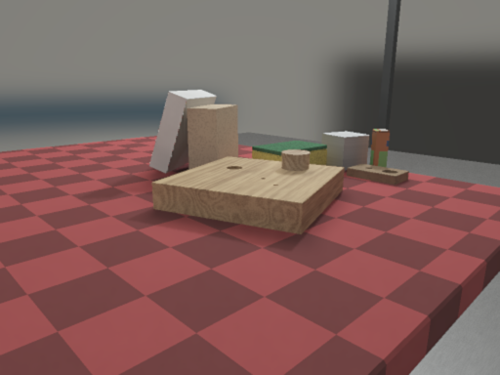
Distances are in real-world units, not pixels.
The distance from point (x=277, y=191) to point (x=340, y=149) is 27.3 centimetres.
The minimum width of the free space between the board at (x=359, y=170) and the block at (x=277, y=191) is 7.6 centimetres.
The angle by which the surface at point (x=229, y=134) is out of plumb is 0 degrees.
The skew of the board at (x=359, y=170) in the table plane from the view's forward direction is 46 degrees.
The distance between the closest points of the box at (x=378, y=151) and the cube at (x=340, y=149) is 1.1 centimetres.
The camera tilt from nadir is 75 degrees.
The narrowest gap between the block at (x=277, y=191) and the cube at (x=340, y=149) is 11.9 centimetres.
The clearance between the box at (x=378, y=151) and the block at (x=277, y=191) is 14.0 centimetres.
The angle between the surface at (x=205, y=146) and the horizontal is 90 degrees.
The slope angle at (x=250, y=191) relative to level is 2 degrees.
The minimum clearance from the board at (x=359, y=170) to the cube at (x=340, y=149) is 1.9 centimetres.
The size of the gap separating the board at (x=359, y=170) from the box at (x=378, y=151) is 1.6 centimetres.
